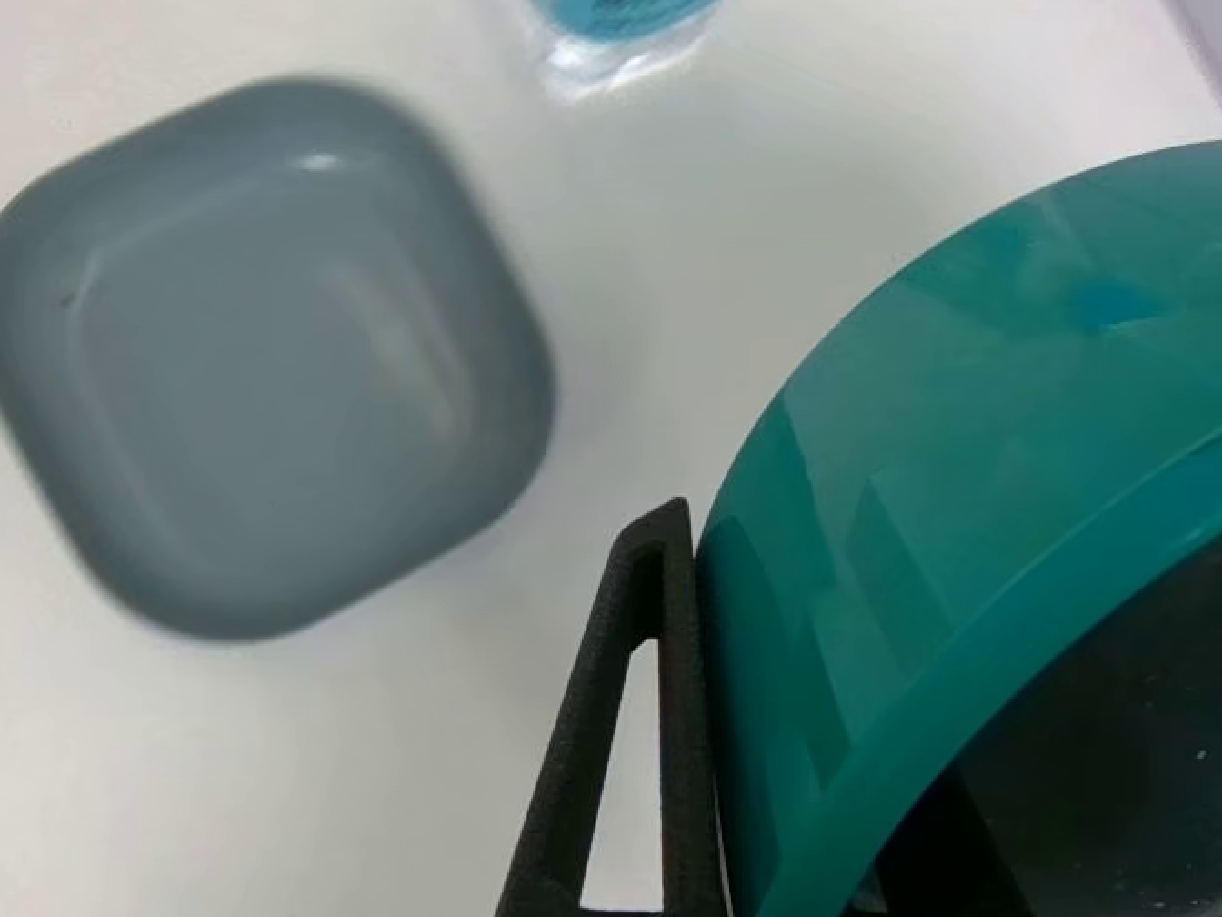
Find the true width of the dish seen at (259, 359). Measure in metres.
0.144 m
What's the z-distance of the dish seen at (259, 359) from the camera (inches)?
12.9 in
